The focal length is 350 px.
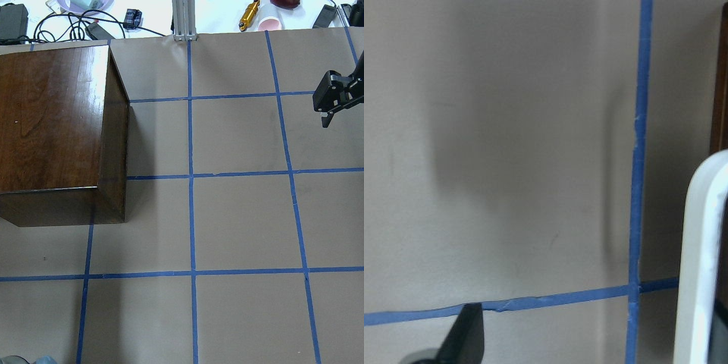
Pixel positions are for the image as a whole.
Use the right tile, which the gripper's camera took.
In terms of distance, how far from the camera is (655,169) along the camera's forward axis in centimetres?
28.3

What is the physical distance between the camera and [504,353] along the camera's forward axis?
0.290 m

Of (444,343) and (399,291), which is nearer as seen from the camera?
(444,343)

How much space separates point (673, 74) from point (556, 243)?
0.529ft

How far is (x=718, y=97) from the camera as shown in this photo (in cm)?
27.6

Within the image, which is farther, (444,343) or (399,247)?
(399,247)

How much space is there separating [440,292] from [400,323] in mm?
37

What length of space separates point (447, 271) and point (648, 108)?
0.648ft

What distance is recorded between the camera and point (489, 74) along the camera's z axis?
0.244m

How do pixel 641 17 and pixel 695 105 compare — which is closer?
pixel 641 17

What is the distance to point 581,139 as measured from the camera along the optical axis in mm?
266

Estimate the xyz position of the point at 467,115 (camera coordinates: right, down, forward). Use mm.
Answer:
(-54, -46, 247)

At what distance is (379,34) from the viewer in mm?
227

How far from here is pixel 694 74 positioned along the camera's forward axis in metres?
0.273

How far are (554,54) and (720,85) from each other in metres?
0.136

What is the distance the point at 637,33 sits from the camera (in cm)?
25.8

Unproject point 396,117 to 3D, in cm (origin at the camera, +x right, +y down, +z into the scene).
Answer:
(-9.9, -4.3, 23.9)
